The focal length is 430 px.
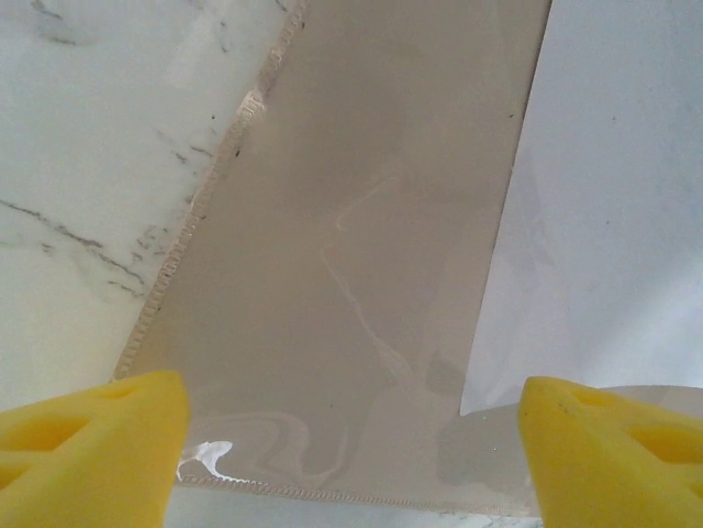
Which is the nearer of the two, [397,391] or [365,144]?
[365,144]

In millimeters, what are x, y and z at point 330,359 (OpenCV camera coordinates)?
(-6, 29, 127)

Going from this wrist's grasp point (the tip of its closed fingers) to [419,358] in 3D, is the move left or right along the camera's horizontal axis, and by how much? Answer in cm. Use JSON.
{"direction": "right", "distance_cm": 2.2}

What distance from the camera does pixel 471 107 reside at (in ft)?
0.413

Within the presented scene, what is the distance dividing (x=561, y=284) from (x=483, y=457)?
3.00 inches

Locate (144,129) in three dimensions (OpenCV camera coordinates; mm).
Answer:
(-43, -28, 90)

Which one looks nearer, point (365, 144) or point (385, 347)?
point (365, 144)

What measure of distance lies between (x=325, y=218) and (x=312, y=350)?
0.038 meters

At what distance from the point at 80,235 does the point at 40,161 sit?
1.6cm

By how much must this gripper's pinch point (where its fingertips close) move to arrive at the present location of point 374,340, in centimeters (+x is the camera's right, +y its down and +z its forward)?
(0.6, -0.6, 3.7)

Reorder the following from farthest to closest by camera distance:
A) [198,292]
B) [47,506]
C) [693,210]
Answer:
[693,210]
[198,292]
[47,506]

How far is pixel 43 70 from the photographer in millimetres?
80

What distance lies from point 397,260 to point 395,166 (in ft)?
0.089

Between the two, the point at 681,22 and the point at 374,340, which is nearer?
the point at 374,340

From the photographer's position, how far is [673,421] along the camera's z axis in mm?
70

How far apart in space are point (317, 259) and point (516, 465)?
141 millimetres

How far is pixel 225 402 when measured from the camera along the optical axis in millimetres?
115

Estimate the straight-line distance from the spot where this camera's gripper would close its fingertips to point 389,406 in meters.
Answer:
0.052

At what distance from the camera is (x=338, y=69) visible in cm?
10.5

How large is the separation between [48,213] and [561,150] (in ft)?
0.491

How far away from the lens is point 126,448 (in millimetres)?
72

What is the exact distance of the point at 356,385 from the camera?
13.4 centimetres

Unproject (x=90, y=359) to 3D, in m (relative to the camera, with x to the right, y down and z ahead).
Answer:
(-0.059, 0.022, 0.097)

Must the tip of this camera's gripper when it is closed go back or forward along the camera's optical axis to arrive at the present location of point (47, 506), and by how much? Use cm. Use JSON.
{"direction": "back", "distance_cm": 4.1}

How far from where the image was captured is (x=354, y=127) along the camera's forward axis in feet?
0.364

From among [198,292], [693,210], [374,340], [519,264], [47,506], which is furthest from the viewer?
[693,210]

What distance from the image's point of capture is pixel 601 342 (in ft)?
0.623
